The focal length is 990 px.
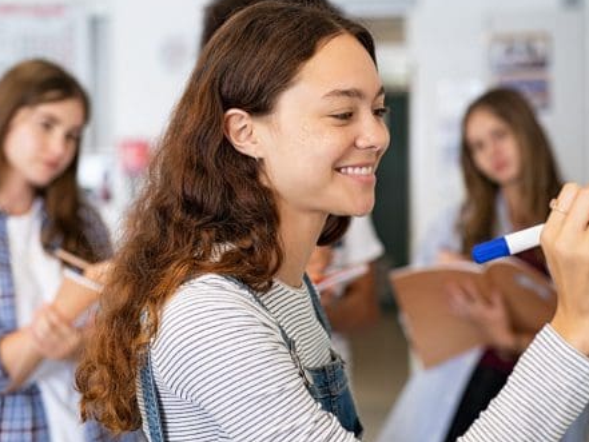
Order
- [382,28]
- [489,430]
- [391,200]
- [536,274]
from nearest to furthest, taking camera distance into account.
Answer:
[489,430] < [536,274] < [382,28] < [391,200]

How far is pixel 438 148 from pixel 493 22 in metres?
0.53

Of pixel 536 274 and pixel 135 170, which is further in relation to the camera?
pixel 135 170

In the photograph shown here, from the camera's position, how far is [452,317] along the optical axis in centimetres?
218

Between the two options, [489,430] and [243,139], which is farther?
[243,139]

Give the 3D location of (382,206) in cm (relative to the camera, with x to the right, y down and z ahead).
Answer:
(64, -11, 715)

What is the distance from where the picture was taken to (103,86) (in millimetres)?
4903

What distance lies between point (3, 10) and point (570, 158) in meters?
2.75

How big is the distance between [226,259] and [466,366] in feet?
4.31

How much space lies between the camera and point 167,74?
4271 millimetres

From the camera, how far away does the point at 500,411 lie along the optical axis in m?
0.86

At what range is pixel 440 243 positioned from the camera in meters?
2.51

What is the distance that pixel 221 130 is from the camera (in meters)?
1.01

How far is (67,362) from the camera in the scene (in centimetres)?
164

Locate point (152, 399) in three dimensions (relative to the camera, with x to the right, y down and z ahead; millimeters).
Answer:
(-136, 172, 946)

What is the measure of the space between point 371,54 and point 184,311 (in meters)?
0.38

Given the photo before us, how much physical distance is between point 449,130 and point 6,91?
7.77 ft

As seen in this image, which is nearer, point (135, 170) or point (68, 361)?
point (68, 361)

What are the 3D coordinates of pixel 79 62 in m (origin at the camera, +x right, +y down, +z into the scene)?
(-1.04, -0.77, 4.78)

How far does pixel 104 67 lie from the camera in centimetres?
489

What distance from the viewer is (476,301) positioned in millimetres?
2106

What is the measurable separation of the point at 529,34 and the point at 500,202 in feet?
5.37

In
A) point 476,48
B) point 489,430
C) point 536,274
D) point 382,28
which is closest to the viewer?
point 489,430
